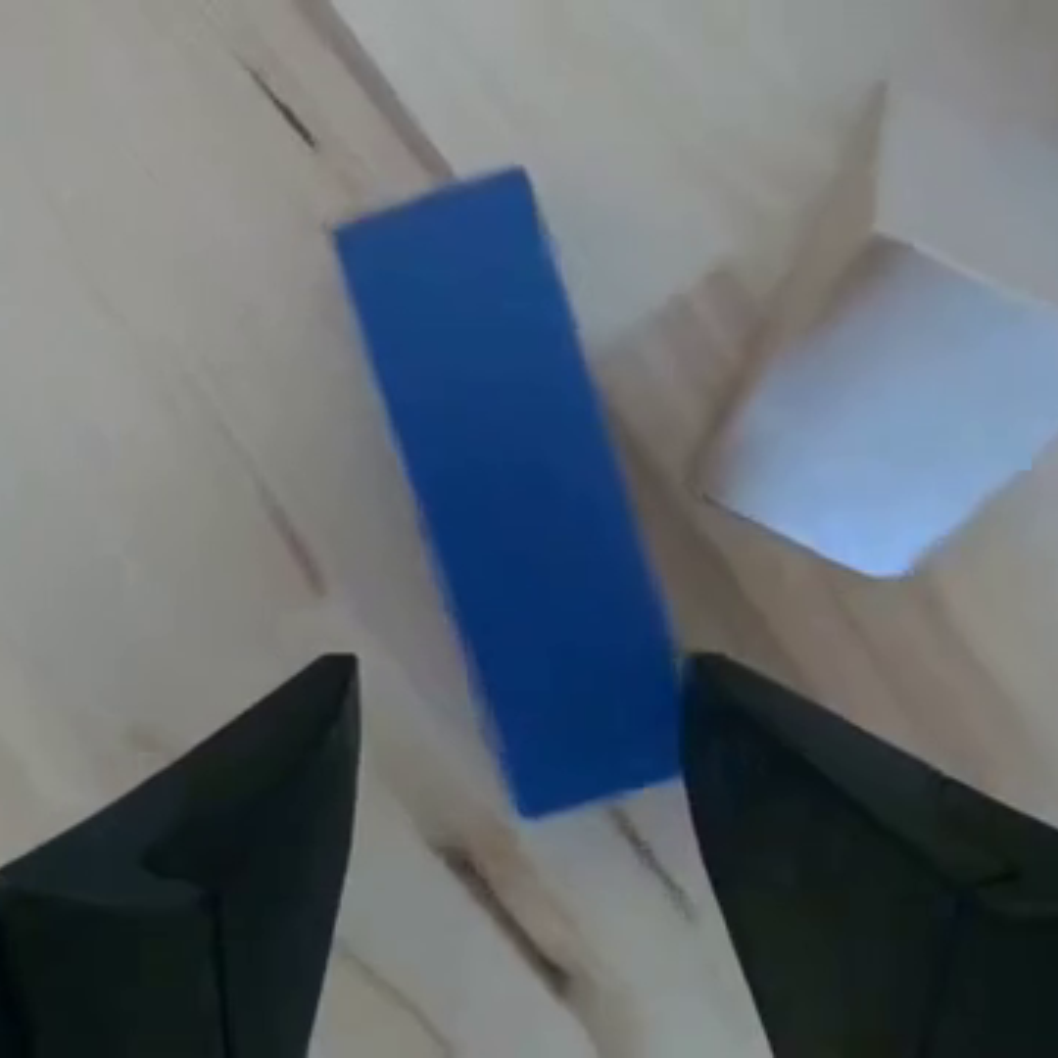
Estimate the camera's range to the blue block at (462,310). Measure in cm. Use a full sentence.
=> Relative to the camera, the blue block at (462,310) sits at a depth of 10.7cm.
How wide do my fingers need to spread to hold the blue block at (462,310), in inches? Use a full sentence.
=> The real width of the blue block at (462,310) is roughly 0.9in.
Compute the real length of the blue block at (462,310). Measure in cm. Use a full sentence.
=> The true length of the blue block at (462,310), not its pixel size, is 7.1cm.
